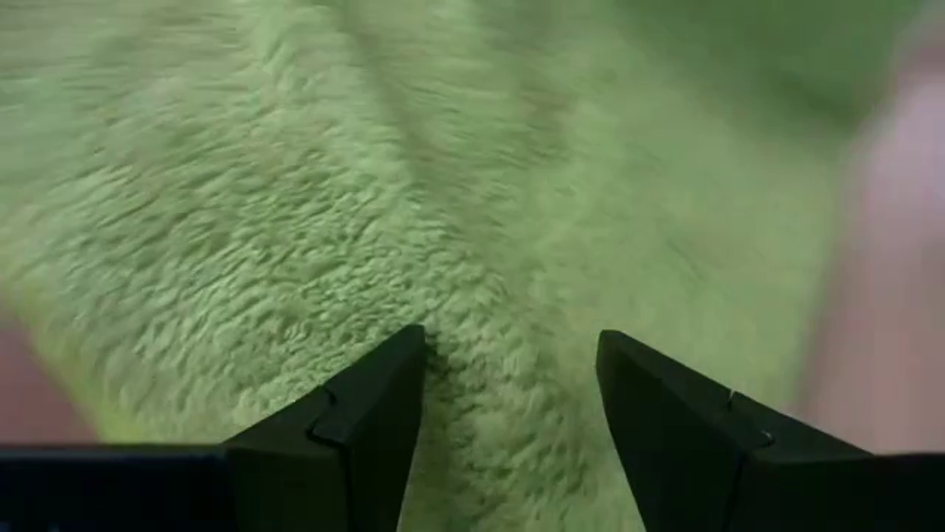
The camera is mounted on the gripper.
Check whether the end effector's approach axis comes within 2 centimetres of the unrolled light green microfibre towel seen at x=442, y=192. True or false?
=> False
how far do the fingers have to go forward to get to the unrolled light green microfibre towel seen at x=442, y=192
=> 0.9 inches
